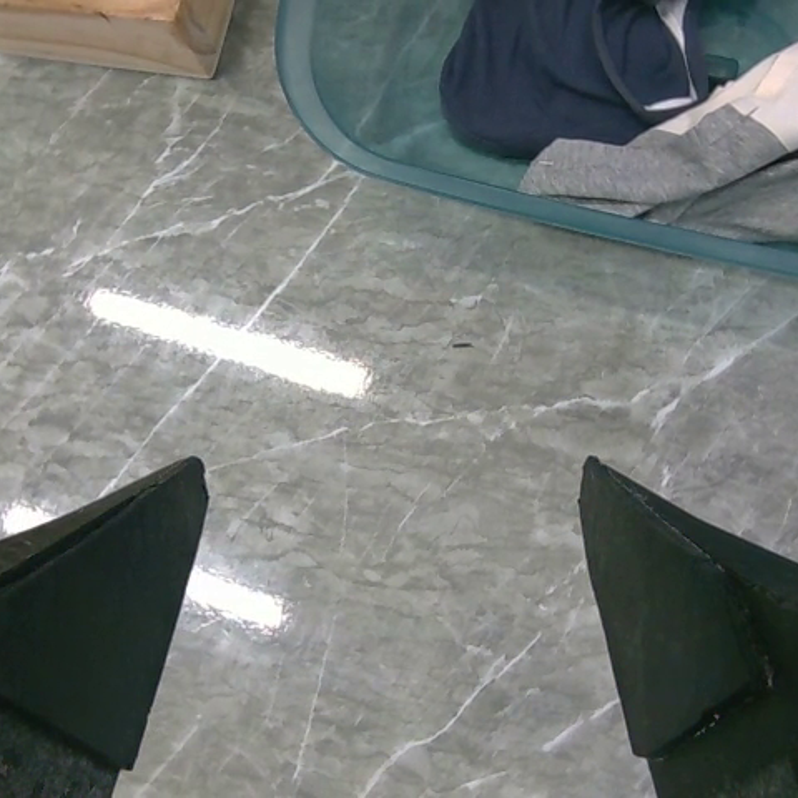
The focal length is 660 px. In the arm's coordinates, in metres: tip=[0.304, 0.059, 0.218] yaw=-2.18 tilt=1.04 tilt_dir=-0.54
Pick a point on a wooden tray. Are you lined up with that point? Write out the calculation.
Wooden tray: at (172, 37)
Going straight down, the gripper lands at: (450, 489)
Gap right in the picture ~ -0.154 m
Gap up in the picture ~ 0.252 m
Picture right, in the arm's axes = (cos(yaw), sin(yaw)) = (cos(-2.18), sin(-2.18)) = (-0.572, -0.820)
Picture up, in the arm's axes = (-sin(yaw), cos(yaw)) = (0.820, -0.572)
Move = gap right * picture right + gap up * picture up = -0.154 * (-0.572, -0.820) + 0.252 * (0.820, -0.572) = (0.295, -0.018) m
Goal = tip + move = (0.304, 0.059) + (0.295, -0.018) = (0.599, 0.041) m
Distance to move = sqrt(0.295**2 + (-0.018)**2) = 0.296 m
Lined up (within 0.02 m)? 0.296 >= 0.02, so no
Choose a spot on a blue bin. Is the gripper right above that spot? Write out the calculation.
Blue bin: at (359, 62)
Going straight down, the gripper lands at: (450, 489)
Gap right in the picture ~ -0.055 m
Gap up in the picture ~ 0.258 m
Picture right, in the arm's axes = (cos(yaw), sin(yaw)) = (cos(-2.18), sin(-2.18)) = (-0.572, -0.820)
Picture up, in the arm's axes = (-sin(yaw), cos(yaw)) = (0.820, -0.572)
Move = gap right * picture right + gap up * picture up = -0.055 * (-0.572, -0.820) + 0.258 * (0.820, -0.572) = (0.243, -0.102) m
Goal = tip + move = (0.304, 0.059) + (0.243, -0.102) = (0.547, -0.043) m
Distance to move = sqrt(0.243**2 + (-0.102)**2) = 0.264 m
Lined up (within 0.02 m)? 0.264 >= 0.02, so no
